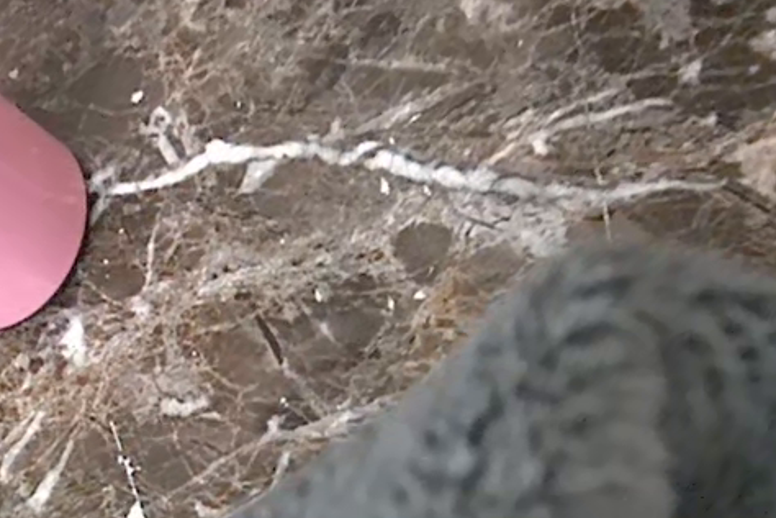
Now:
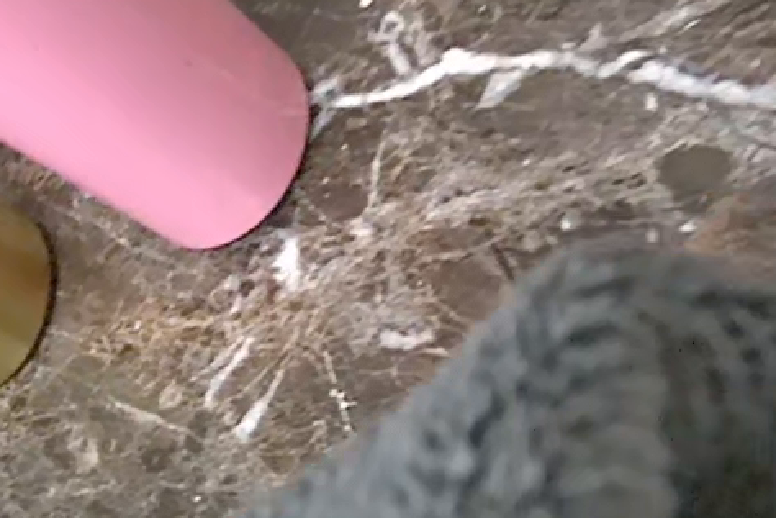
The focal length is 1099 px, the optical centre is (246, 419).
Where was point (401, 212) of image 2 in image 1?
[175, 289]
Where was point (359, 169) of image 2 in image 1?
[135, 251]
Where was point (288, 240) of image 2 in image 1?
[73, 318]
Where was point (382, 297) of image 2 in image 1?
[161, 368]
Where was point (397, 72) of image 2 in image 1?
[166, 162]
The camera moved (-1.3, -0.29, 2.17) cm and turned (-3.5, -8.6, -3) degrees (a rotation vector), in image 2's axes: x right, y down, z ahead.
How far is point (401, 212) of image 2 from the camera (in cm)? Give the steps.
Same point in image 1: (175, 289)
Lens distortion: small, but non-square pixels can throw off triangulation
Depth: about 30.6 cm
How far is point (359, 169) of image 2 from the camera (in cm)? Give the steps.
Same point in image 1: (135, 251)
Lens distortion: small, but non-square pixels can throw off triangulation
Depth: about 31.7 cm
